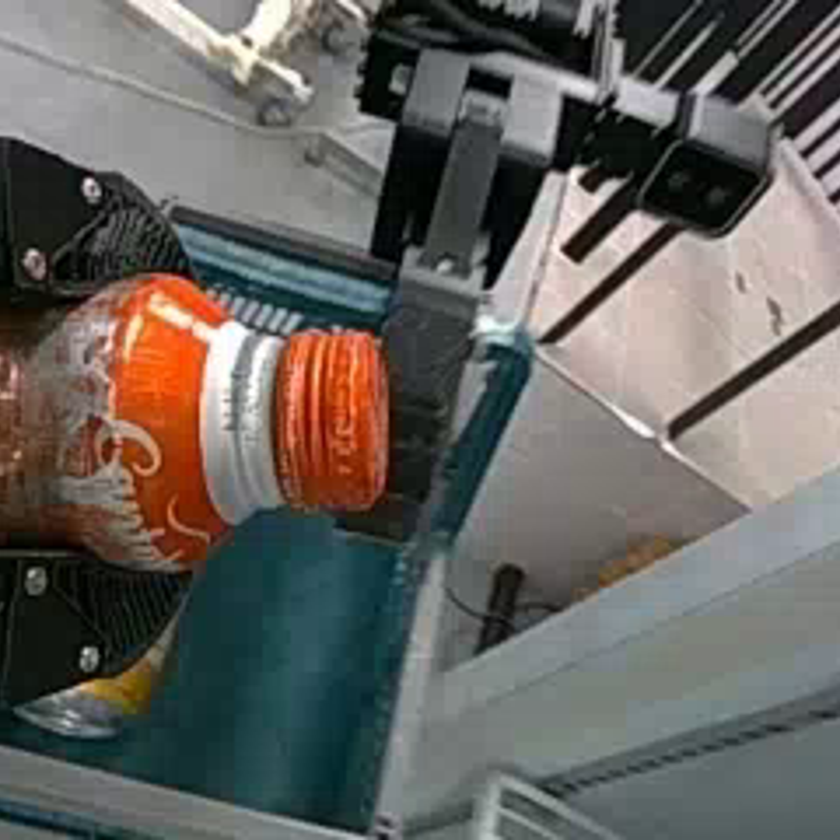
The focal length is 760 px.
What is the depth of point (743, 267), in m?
1.992
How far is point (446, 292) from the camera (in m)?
0.234
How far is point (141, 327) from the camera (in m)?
0.128
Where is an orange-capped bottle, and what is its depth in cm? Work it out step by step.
Location: (89, 421)
Endpoints: (89, 295), (89, 551)
Apparent span = 551 - 295 = 256 px
True span ~ 4.4 cm
Depth = focal length * true span / apparent span = 760 * 4.4 / 256 = 13.1 cm
